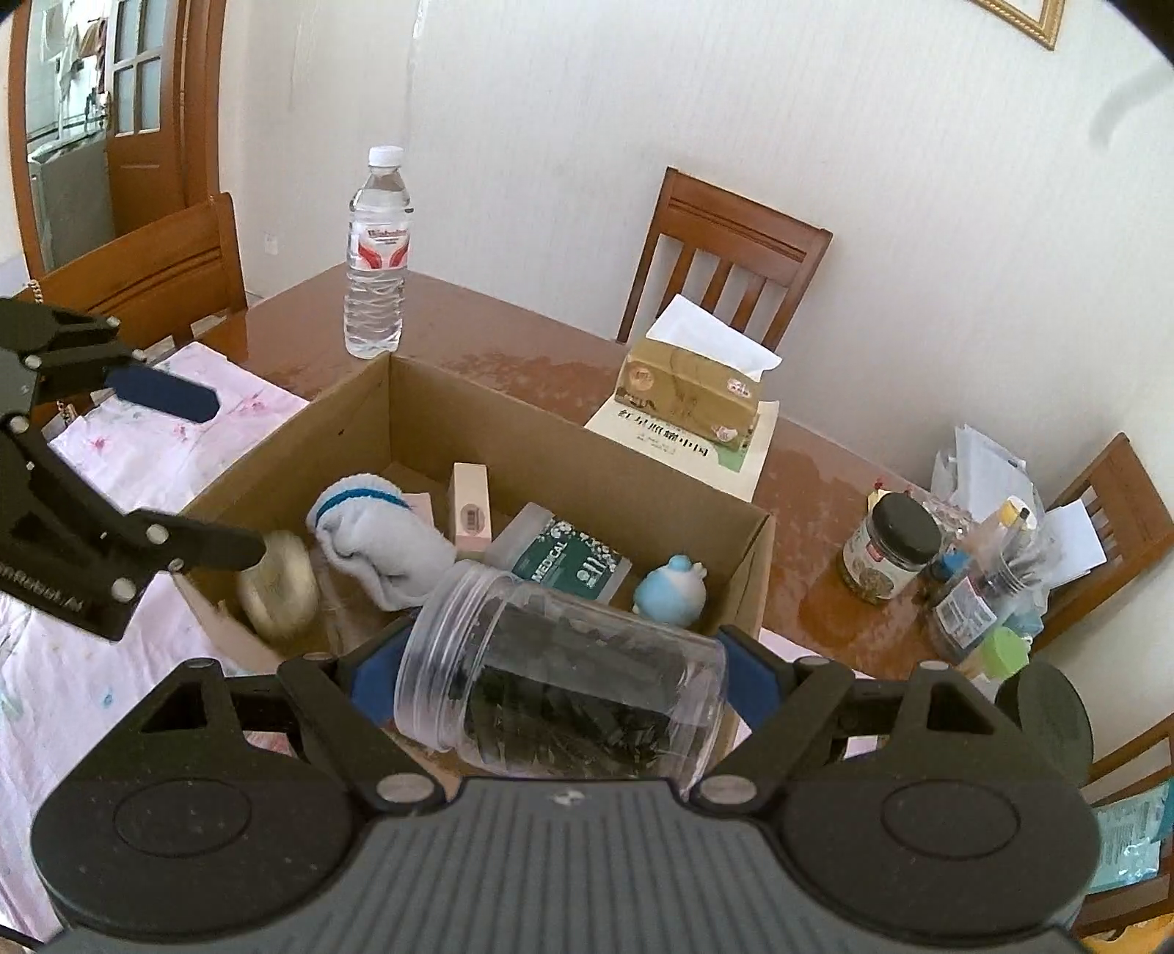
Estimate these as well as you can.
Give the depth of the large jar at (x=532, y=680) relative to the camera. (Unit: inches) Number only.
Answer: 4.3
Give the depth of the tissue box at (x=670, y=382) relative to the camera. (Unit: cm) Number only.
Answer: 49.1
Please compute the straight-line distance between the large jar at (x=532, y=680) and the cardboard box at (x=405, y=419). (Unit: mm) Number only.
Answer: 330
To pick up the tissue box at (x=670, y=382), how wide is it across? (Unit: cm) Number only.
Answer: 7.1
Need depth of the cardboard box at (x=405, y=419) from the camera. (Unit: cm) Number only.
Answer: 40.1
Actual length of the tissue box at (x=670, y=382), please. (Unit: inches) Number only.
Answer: 5.2
